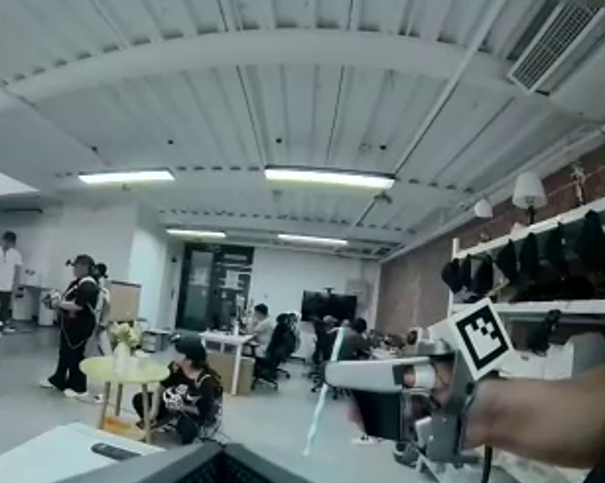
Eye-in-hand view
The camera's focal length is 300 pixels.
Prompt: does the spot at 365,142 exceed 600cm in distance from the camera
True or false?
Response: False.

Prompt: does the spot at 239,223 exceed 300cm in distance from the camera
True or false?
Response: True.

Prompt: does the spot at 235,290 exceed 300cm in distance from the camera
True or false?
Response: True.

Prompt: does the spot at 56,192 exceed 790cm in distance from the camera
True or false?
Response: False.

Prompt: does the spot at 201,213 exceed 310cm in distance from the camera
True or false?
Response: True.

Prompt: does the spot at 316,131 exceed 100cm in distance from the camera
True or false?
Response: True.

